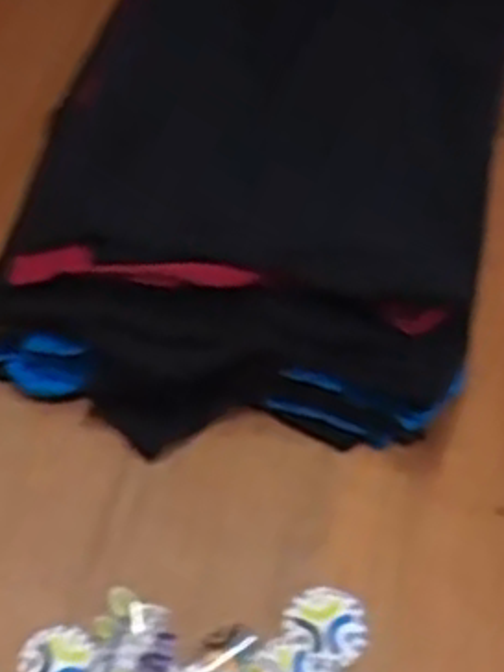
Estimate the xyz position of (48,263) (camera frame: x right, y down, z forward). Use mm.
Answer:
(-142, -51, 757)

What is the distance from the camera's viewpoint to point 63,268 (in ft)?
2.460

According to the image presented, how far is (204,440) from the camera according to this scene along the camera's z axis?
2.660 feet

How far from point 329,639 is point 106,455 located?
0.208m

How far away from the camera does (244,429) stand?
0.820 metres

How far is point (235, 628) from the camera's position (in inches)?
29.29

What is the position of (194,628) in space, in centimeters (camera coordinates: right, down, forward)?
(-3.9, 20.1, 75.5)

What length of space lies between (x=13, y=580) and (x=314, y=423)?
0.809 ft

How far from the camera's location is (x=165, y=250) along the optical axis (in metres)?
0.747

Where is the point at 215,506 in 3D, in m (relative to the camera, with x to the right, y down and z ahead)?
(-0.027, 0.123, 0.788)

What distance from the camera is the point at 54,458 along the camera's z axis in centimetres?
80.5

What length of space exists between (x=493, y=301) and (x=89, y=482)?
0.361m

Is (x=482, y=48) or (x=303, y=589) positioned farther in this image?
(x=482, y=48)

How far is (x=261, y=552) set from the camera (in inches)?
30.69

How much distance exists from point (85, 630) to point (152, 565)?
0.062 meters

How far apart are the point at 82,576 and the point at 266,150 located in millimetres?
360

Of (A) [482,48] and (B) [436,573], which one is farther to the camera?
(A) [482,48]

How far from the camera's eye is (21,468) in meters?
0.802

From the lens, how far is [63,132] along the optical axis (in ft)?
2.751

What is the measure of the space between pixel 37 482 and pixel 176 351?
0.458 feet
